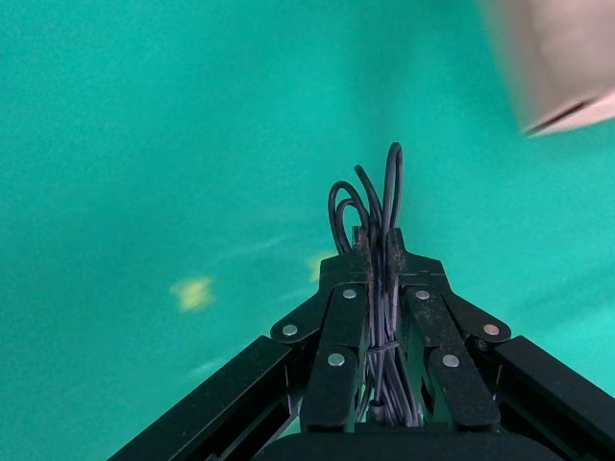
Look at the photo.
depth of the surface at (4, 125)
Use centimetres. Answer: roughly 20.6 cm
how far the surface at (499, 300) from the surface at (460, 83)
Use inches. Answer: roughly 5.2 in
